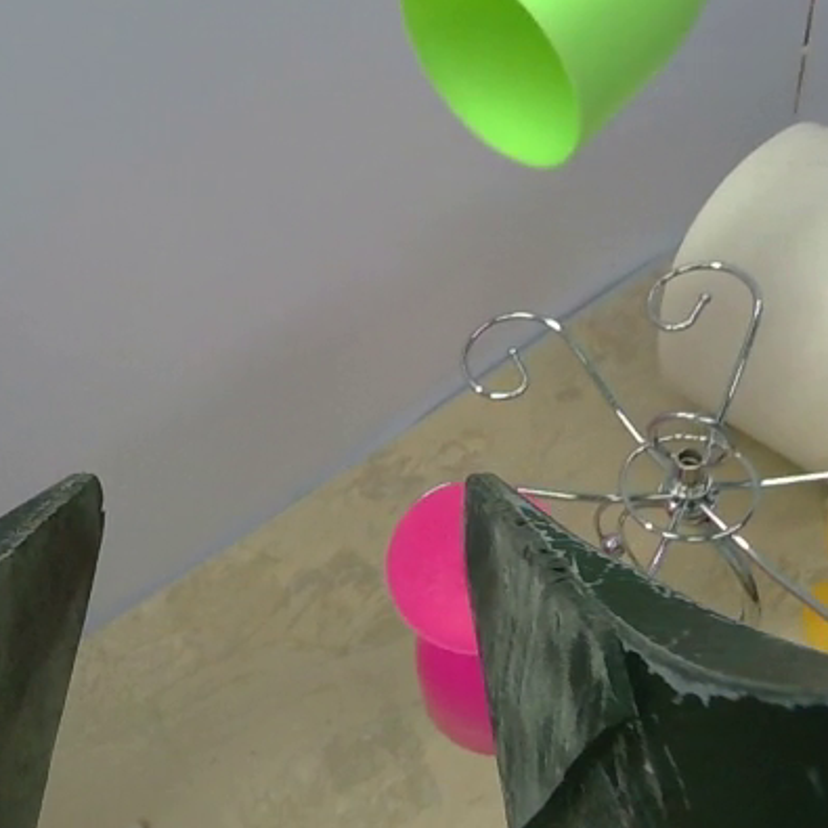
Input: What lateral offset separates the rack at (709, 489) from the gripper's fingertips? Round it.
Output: 17 centimeters to the right
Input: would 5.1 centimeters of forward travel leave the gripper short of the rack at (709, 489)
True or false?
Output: true
